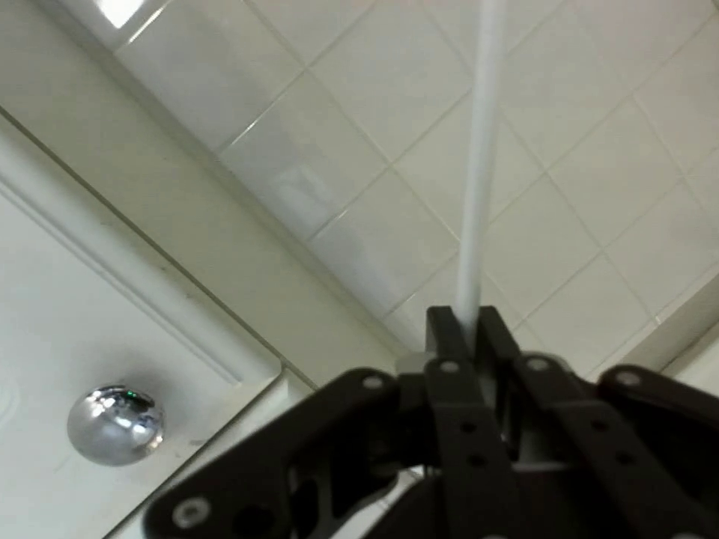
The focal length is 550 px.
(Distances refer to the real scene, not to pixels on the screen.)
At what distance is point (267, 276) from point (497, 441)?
1.250ft

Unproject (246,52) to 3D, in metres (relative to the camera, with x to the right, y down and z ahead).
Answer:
(-0.095, -0.183, 0.465)

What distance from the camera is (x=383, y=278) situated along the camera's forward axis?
54.9 centimetres

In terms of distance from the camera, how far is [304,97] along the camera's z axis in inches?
19.07

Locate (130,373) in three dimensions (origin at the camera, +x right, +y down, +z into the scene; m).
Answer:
(-0.081, 0.037, 0.197)

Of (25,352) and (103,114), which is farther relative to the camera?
(103,114)

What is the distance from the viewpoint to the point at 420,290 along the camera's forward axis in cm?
56.1

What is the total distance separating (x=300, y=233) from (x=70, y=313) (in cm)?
33.8

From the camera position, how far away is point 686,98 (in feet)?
1.808

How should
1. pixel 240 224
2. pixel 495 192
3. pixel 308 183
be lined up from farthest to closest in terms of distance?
1. pixel 495 192
2. pixel 308 183
3. pixel 240 224

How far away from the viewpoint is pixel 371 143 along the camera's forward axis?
1.662 ft

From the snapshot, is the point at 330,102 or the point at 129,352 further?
the point at 330,102

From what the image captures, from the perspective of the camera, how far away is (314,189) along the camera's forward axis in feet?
1.676

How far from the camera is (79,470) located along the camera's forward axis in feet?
0.666

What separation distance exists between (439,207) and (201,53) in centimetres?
25.3

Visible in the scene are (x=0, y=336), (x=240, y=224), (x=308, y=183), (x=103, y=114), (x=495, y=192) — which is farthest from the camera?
(x=495, y=192)

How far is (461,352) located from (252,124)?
15.66 inches

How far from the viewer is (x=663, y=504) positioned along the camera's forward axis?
0.247ft

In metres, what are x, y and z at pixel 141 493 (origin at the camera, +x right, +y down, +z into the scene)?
(-0.082, 0.085, 0.209)

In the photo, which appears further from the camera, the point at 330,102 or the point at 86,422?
the point at 330,102

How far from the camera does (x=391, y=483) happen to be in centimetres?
12.4

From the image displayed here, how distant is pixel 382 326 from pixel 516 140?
22.6 cm

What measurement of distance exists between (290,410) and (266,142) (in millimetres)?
412
